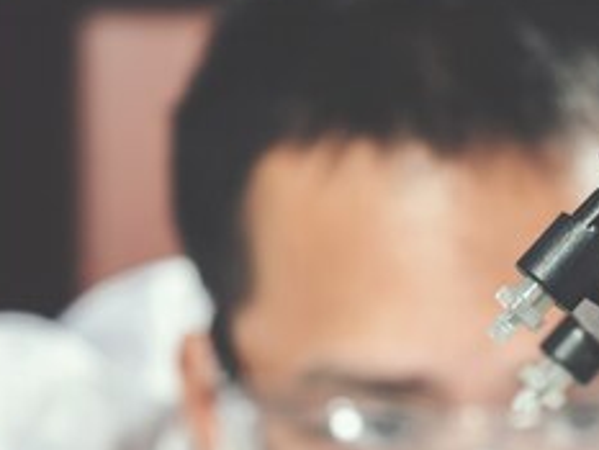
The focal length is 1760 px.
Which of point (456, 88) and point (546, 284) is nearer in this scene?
point (546, 284)

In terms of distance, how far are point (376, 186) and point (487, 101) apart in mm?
124

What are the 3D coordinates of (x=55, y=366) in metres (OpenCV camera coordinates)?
(-0.28, 0.16, 2.03)

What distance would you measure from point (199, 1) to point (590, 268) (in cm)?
190

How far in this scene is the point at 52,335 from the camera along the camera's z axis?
2108 mm

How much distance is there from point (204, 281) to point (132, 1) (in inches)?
31.1

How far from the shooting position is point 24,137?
2403mm

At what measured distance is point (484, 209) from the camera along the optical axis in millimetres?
1504

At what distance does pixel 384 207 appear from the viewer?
4.95ft

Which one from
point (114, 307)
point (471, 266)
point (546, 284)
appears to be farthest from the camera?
point (114, 307)

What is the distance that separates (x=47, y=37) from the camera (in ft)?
8.00

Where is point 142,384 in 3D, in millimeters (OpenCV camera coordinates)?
(-185, 188, 2076)

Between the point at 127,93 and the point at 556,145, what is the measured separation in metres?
1.03

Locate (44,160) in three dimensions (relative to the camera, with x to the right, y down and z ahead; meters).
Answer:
(-0.34, -0.09, 2.41)

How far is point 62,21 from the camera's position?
244cm

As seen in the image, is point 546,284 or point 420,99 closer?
point 546,284

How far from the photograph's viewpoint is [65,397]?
202 cm

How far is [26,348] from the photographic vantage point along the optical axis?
6.70 ft

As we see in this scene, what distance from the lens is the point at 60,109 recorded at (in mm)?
2431

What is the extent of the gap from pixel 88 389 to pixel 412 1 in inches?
25.9

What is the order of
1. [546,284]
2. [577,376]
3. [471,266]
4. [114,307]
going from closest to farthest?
[546,284], [577,376], [471,266], [114,307]

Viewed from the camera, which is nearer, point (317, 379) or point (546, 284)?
point (546, 284)

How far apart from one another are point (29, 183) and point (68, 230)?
0.08m
